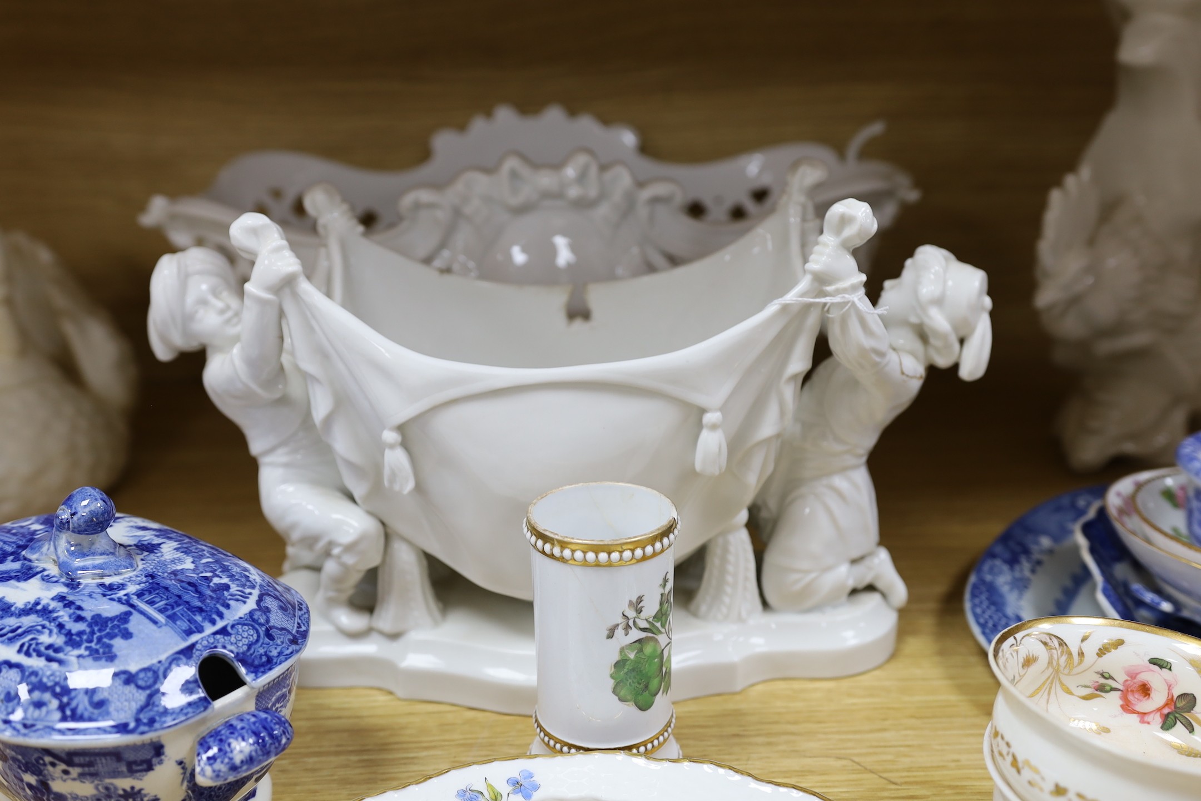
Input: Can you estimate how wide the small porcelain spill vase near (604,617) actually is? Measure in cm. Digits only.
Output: 5.3
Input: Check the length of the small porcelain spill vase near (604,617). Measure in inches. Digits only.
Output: 4.1
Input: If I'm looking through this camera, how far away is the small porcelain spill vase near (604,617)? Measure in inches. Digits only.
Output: 25.7
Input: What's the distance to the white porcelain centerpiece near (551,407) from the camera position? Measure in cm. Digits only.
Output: 70.1
